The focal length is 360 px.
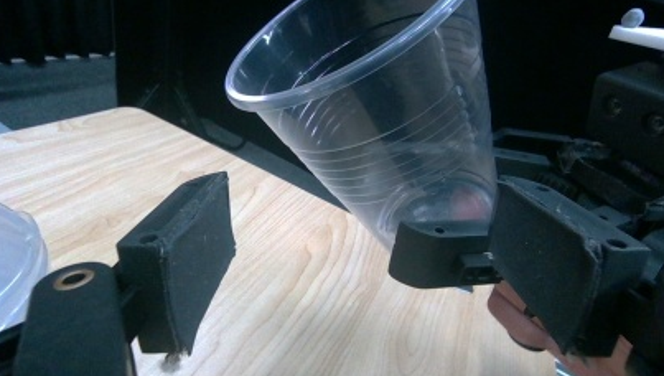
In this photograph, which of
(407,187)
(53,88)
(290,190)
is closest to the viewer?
(407,187)

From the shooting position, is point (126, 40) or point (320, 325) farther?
point (126, 40)

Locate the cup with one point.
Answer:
(374, 127)

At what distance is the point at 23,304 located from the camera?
240 mm

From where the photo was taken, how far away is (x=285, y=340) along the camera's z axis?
0.273 meters

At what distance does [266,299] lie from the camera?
29.9 centimetres

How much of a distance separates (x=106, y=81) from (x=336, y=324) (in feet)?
7.013

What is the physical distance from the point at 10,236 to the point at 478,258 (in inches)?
13.65

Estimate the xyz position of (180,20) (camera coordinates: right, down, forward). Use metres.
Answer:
(-0.526, -0.580, 1.224)

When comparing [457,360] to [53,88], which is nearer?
[457,360]

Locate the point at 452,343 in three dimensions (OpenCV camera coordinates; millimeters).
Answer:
(105, 137, 315)

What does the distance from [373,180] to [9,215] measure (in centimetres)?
33.9

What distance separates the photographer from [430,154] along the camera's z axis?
0.115m

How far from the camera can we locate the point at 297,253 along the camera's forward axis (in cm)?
35.6

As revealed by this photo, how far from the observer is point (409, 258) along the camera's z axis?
118 mm

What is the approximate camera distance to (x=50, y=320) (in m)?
0.058

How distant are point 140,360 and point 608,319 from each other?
10.18 inches

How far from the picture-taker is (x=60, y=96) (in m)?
1.658
